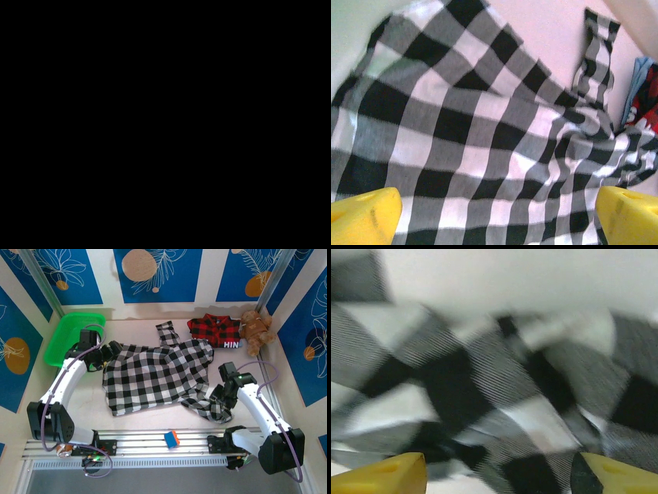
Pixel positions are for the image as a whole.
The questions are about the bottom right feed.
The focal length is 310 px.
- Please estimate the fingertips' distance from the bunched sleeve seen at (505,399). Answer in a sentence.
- The Euclidean distance from the gripper fingertips to the bunched sleeve seen at (505,399) is 36 millimeters.
